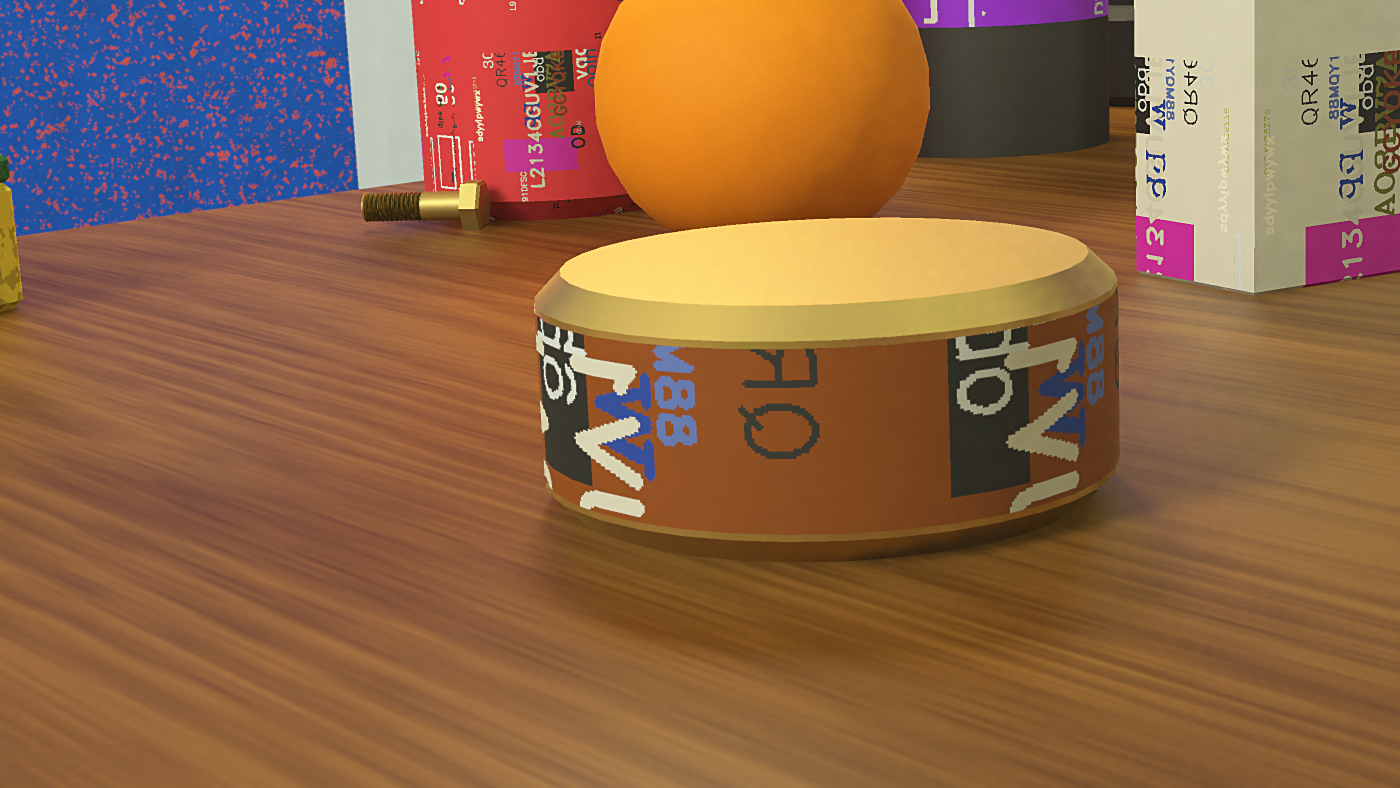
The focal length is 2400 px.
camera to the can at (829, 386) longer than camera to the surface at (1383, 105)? no
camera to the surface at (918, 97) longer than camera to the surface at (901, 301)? yes
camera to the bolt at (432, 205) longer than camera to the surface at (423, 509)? yes
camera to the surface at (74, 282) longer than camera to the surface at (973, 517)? yes
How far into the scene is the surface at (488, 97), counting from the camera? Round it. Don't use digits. sixty-four centimetres
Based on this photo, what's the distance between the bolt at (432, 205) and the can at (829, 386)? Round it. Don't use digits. thirty-four centimetres
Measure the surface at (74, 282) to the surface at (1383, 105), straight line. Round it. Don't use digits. thirty-one centimetres
